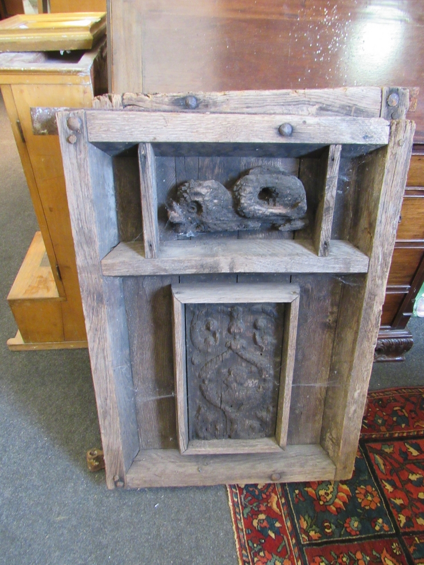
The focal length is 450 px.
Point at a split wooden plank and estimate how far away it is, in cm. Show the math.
Position in the image: (100, 293)
Endpoints: (77, 113), (123, 480)
Span in the image = sqrt((123 - 77)**2 + (480 - 113)**2) = 370 px
Physical span ~ 92.8 cm
Depth = focal length * physical span / span in the image = 450 * 92.8 / 370 = 112.9 cm
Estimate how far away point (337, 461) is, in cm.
134.4
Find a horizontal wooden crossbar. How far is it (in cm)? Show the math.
Position in the image: (229, 128)
Endpoints: (88, 126), (387, 130)
Span in the image = sqrt((387 - 88)**2 + (130 - 126)**2) = 299 px
Physical span ~ 66.5 cm
Depth = focal length * physical span / span in the image = 450 * 66.5 / 299 = 100.1 cm
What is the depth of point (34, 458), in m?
1.453
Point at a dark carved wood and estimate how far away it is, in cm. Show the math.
Position in the image: (241, 203)
Endpoints: (168, 211), (305, 196)
Span in the image = sqrt((305 - 168)**2 + (211 - 196)**2) = 138 px
Physical span ~ 34.0 cm
Depth = focal length * physical span / span in the image = 450 * 34.0 / 138 = 110.9 cm
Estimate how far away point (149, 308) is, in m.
1.235
